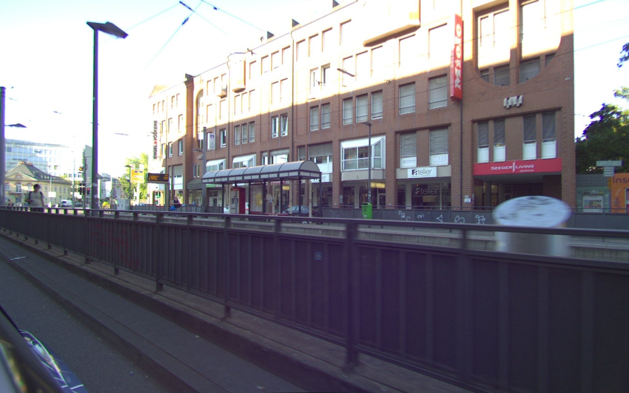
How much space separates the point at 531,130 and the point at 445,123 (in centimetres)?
470

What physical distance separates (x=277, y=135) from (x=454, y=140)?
55.3 feet

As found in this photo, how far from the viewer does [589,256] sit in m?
7.87

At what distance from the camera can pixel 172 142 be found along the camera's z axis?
148ft

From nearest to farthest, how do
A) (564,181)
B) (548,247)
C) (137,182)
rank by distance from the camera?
(548,247), (564,181), (137,182)

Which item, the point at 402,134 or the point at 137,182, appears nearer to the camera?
the point at 402,134

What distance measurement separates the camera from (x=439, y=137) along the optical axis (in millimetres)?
21793

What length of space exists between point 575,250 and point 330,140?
2051 cm

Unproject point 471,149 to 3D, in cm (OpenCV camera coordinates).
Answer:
(999, -274, 2011)

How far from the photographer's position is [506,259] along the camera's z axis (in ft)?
26.4

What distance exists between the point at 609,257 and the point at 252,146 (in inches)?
1171

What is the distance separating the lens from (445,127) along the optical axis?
70.5ft

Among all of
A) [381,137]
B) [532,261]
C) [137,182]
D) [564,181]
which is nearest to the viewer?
[532,261]

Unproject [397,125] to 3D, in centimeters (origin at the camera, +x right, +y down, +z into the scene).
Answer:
(624, -482, 2328)

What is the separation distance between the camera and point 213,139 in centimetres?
3783

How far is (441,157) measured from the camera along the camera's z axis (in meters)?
21.8

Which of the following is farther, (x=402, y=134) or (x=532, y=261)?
(x=402, y=134)

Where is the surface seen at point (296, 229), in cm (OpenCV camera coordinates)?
(-54, 143, 1414)

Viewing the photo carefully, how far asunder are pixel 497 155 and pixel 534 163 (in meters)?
1.97

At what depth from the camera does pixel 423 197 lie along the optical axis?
28.6 meters

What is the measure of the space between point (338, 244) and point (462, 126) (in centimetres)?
1408

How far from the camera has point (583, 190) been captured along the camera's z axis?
63.1ft
